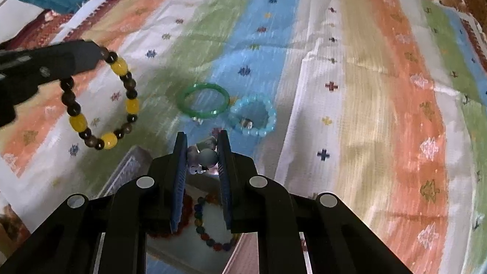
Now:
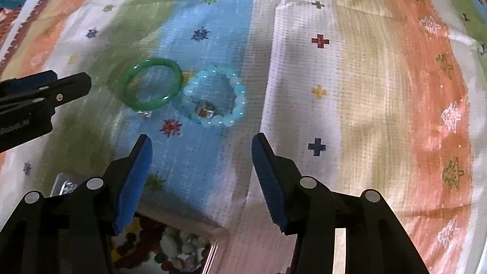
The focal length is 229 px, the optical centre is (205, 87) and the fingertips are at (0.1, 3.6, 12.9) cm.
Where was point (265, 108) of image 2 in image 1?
[289, 127]
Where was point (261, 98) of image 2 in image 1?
[286, 120]
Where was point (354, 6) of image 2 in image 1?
[359, 63]
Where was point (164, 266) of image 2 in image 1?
[203, 236]
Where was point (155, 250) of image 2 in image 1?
[197, 224]
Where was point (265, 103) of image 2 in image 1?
[289, 124]
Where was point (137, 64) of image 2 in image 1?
[193, 85]
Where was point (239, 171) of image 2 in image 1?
[267, 169]
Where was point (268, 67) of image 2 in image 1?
[293, 100]
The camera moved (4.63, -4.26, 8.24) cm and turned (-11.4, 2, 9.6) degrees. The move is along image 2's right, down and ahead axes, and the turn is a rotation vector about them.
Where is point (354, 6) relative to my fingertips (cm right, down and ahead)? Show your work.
Same point in image 1: (359, 63)
Lens distortion: too large to triangulate
Depth ≈ 23.5 cm
Right of the camera ≈ 19.2 cm
Down from the camera ≈ -10.5 cm
Offset = (right, down, depth) − fingertips = (19.2, -10.5, 23.5) − (0.1, 3.6, 12.9) = (19.1, -14.1, 10.6) cm
Would the fingertips close on that exact spot? no
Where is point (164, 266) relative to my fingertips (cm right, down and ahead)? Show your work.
Same point in image 1: (203, 236)
Lens distortion: too large to triangulate
Depth ≈ 15.7 cm
Right of the camera ≈ -3.7 cm
Down from the camera ≈ 16.1 cm
Offset = (right, down, depth) − fingertips = (-3.7, 16.1, 15.7) − (0.1, 3.6, 12.9) = (-3.8, 12.5, 2.8) cm
Would the fingertips close on that exact spot? no
